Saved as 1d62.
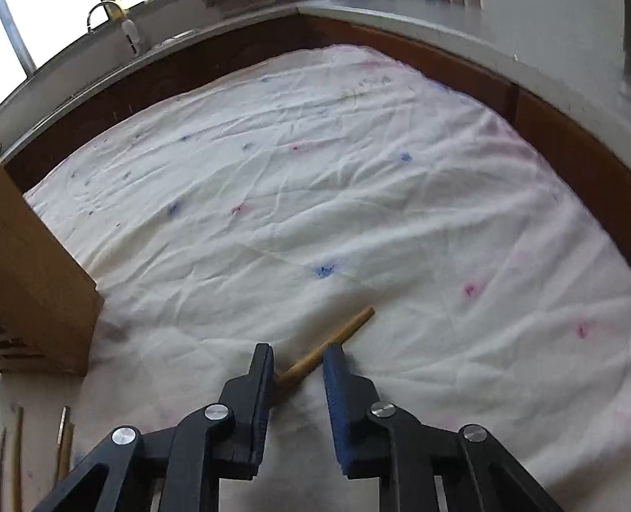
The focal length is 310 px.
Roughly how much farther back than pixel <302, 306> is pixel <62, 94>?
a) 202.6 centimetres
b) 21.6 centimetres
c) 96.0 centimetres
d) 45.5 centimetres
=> c)
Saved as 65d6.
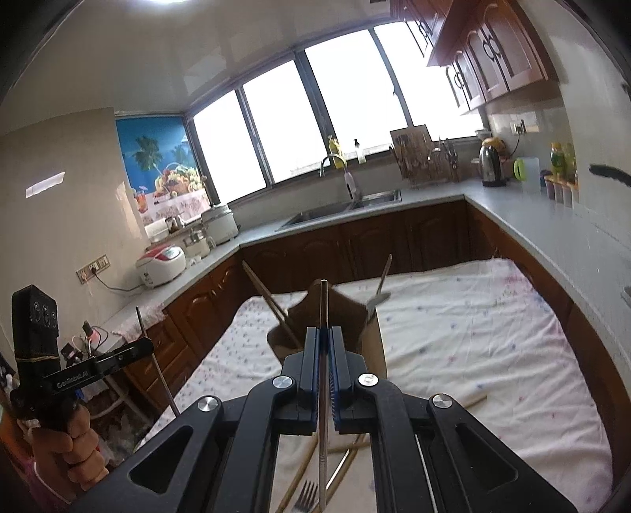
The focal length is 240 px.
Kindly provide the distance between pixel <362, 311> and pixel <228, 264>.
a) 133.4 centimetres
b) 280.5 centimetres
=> a)
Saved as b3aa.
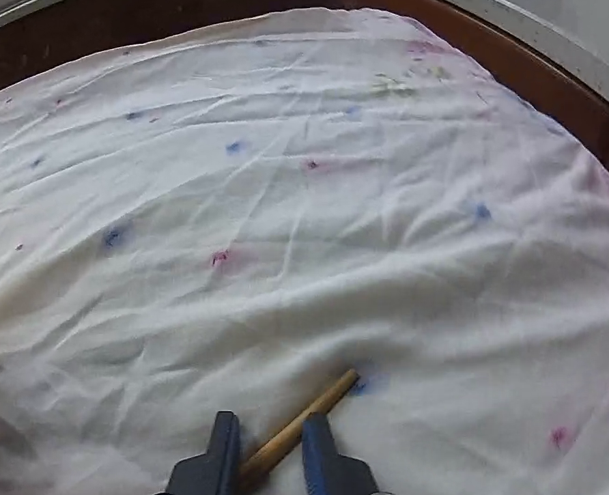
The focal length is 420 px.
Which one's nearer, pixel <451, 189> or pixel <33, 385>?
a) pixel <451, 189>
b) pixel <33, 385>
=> b)
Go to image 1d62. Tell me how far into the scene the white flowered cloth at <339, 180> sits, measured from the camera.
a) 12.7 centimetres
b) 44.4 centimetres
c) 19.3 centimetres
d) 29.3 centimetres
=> c)
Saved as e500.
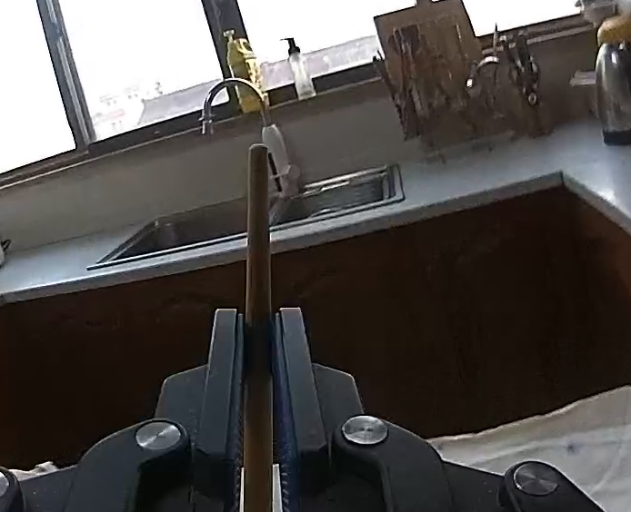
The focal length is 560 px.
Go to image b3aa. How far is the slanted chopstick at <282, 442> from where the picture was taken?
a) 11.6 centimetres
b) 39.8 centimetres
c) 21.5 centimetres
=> a)
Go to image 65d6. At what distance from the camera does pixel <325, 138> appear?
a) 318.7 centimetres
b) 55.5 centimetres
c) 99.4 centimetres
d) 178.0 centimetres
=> d)
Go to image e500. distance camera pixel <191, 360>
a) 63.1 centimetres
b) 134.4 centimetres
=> b)
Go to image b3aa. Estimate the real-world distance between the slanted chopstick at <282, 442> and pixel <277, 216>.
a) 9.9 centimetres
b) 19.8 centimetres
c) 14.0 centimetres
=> a)
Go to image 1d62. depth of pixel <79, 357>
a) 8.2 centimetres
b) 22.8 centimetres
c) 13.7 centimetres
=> c)
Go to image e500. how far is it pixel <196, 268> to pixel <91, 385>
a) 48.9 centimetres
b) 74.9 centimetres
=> a)
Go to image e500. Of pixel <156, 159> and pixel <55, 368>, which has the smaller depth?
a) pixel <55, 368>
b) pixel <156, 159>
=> a)
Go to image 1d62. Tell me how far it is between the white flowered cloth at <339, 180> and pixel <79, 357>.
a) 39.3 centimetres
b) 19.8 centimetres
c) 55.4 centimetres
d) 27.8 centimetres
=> b)
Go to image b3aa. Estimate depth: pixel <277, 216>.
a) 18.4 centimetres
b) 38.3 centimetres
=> a)
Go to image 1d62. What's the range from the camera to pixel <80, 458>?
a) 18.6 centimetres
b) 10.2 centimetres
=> b)
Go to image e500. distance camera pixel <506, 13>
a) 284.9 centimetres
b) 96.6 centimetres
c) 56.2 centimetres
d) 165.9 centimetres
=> d)
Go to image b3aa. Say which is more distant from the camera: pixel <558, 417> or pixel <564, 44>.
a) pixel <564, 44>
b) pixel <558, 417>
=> a)
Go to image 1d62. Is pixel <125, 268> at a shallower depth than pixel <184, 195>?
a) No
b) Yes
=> b)
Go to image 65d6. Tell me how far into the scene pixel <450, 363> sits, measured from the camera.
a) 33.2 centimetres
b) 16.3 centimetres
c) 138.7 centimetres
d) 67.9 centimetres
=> a)
